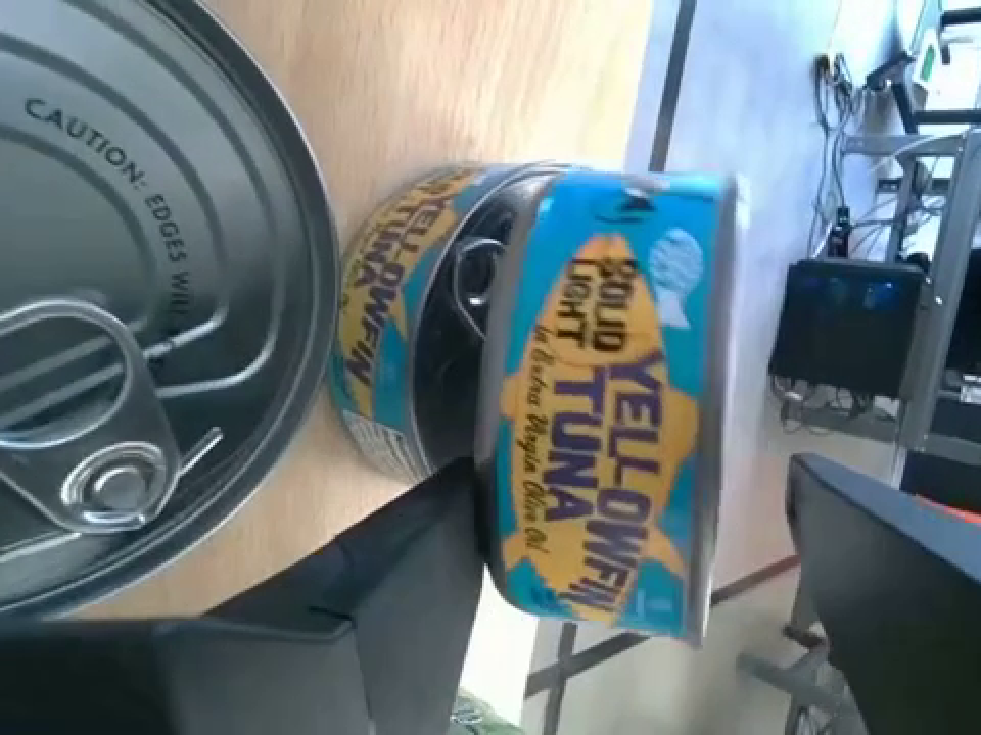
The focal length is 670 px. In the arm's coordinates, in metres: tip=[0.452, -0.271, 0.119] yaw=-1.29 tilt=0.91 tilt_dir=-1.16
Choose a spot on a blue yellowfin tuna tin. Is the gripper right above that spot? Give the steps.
Blue yellowfin tuna tin: at (603, 388)
Where the gripper would land: (479, 429)
Error right in the picture ~ -0.016 m (as if seen from straight overhead; perspective puts the point's pixel right of the landing spot)
Error up in the picture ~ 0.020 m
Picture right, in the arm's axes = (cos(yaw), sin(yaw)) = (cos(-1.29), sin(-1.29)) = (0.277, -0.961)
Picture up, in the arm's axes = (-sin(yaw), cos(yaw)) = (0.961, 0.277)
Move = error right * picture right + error up * picture up = -0.016 * (0.277, -0.961) + 0.020 * (0.961, 0.277) = (0.015, 0.021) m
Target = tip + move = (0.452, -0.271) + (0.015, 0.021) = (0.467, -0.250) m
Distance to move = sqrt(0.015**2 + 0.021**2) = 0.026 m
Lined up (within 0.02 m)? 0.026 >= 0.02, so no
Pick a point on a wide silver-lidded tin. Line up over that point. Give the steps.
Wide silver-lidded tin: at (84, 307)
Where the gripper would land: (479, 429)
Error right in the picture ~ -0.061 m
Error up in the picture ~ 0.032 m
Picture right, in the arm's axes = (cos(yaw), sin(yaw)) = (cos(-1.29), sin(-1.29)) = (0.277, -0.961)
Picture up, in the arm's axes = (-sin(yaw), cos(yaw)) = (0.961, 0.277)
Move = error right * picture right + error up * picture up = -0.061 * (0.277, -0.961) + 0.032 * (0.961, 0.277) = (0.014, 0.067) m
Target = tip + move = (0.452, -0.271) + (0.014, 0.067) = (0.466, -0.204) m
Distance to move = sqrt(0.014**2 + 0.067**2) = 0.068 m
Lined up to begin with (within 0.02 m)? 0.068 >= 0.02, so no
